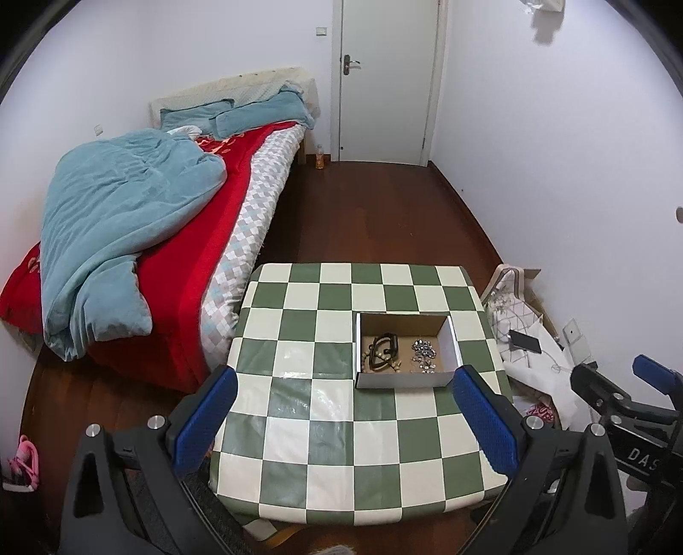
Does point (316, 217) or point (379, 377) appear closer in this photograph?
point (379, 377)

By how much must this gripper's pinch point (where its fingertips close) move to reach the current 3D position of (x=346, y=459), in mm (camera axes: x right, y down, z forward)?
(6, 240, 230)

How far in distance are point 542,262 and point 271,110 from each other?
6.481 ft

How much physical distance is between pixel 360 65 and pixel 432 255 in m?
1.680

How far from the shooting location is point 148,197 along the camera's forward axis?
2.053 ft

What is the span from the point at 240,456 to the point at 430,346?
41.4 cm

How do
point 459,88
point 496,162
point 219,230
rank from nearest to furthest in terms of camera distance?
1. point 219,230
2. point 496,162
3. point 459,88

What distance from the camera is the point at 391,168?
218.9 centimetres

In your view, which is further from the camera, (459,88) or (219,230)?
(459,88)

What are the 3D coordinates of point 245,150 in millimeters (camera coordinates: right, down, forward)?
(-509, -728, 1156)

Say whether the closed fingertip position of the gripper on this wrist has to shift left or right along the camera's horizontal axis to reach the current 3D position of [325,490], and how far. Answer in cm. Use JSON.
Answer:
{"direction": "left", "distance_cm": 2.9}

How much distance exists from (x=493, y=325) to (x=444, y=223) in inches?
37.62

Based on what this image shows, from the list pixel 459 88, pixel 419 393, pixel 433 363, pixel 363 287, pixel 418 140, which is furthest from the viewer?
pixel 418 140

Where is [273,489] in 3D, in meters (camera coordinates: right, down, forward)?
(-0.111, 0.317, 0.317)

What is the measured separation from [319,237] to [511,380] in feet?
3.923

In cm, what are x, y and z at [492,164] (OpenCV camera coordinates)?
(88.3, -74.3, 124.1)

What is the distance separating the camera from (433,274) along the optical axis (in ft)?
2.127

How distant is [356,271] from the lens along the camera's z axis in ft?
2.118

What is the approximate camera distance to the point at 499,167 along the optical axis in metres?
1.180

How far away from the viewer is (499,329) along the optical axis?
32.44 inches

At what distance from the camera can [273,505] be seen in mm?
297

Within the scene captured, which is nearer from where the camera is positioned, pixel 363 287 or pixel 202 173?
pixel 363 287

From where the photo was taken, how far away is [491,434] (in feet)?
0.236

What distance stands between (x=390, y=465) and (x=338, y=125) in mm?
2376

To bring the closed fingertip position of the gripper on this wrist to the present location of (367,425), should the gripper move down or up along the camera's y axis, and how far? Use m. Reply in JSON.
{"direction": "down", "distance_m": 0.195}

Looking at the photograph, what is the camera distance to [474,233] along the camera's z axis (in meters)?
1.533

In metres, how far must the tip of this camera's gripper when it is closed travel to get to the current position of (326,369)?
0.361
